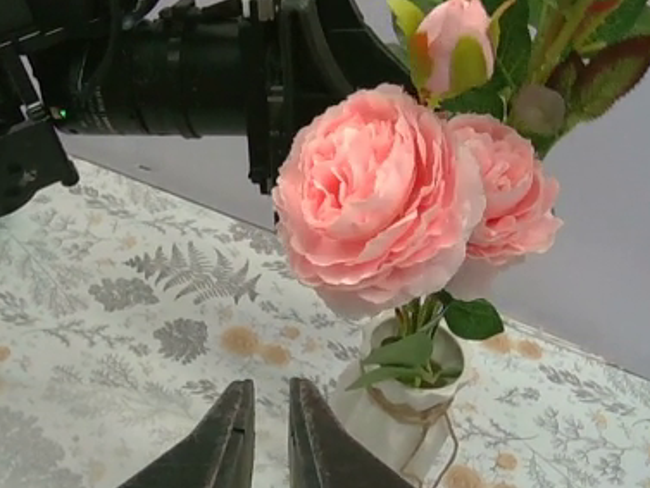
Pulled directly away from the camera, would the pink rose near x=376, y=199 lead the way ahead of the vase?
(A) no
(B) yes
A
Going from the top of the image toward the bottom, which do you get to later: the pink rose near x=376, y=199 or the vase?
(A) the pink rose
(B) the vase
B
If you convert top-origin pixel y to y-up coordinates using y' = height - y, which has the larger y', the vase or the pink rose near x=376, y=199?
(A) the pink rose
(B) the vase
A
